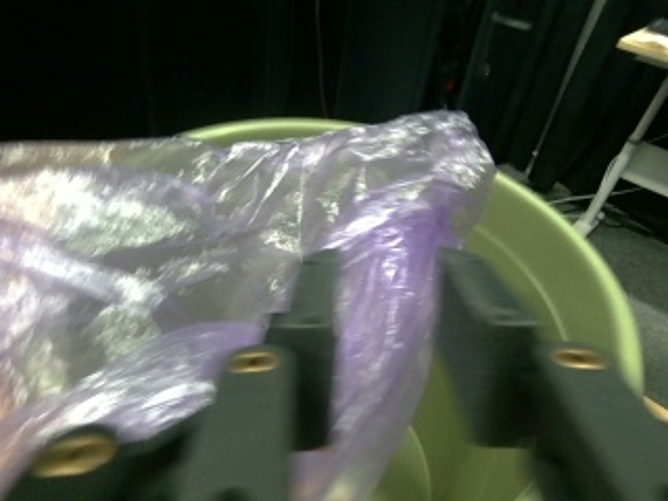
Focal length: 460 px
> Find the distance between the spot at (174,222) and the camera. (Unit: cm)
15
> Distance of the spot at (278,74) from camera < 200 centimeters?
Yes.
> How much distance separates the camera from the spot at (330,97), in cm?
152
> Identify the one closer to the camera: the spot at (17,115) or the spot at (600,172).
spot at (17,115)
